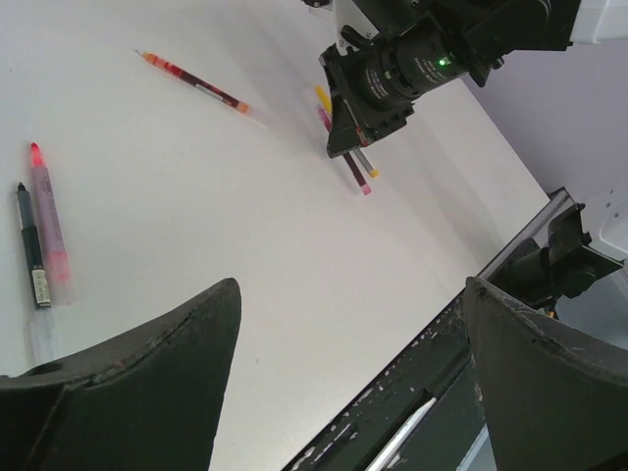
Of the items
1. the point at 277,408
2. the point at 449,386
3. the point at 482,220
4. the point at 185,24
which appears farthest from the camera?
the point at 482,220

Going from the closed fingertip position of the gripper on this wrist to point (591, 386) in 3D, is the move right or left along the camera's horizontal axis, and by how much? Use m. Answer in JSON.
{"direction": "right", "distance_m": 0.031}

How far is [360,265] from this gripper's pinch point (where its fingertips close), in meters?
0.322

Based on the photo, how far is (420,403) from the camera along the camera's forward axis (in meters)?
0.421

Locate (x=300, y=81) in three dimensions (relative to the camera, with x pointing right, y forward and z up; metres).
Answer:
(-0.016, 0.553, 0.200)

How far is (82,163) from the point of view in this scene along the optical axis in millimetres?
381

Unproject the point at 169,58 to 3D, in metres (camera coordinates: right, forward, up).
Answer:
(-0.155, 0.473, 0.192)

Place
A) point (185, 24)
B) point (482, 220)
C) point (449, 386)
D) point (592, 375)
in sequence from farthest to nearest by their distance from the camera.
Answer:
point (482, 220) > point (185, 24) > point (449, 386) > point (592, 375)

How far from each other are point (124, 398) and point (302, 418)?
31.9 centimetres

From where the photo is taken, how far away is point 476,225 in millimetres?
596

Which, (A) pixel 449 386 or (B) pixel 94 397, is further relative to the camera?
(A) pixel 449 386

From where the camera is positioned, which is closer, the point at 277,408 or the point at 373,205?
the point at 277,408

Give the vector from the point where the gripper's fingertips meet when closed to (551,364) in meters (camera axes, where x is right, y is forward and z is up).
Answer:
(0.033, -0.071, -0.007)

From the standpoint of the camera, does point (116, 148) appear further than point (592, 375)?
Yes

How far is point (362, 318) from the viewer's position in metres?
0.440

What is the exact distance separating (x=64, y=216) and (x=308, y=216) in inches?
8.73

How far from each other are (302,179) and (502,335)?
15.54 inches

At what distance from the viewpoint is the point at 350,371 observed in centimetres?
40.7

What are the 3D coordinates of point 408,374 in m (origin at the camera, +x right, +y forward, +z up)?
(0.100, 0.431, -0.145)

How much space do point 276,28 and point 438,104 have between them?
287 millimetres

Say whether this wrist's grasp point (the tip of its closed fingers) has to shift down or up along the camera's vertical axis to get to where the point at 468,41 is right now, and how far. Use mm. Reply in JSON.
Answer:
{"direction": "up", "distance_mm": 158}

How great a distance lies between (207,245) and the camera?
39.8cm

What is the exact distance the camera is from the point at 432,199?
0.573 m

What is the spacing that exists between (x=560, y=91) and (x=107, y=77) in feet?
2.283

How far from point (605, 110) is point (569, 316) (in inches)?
13.93

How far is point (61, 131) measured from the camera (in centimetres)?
38.4

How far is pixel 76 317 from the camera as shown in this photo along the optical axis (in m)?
0.328
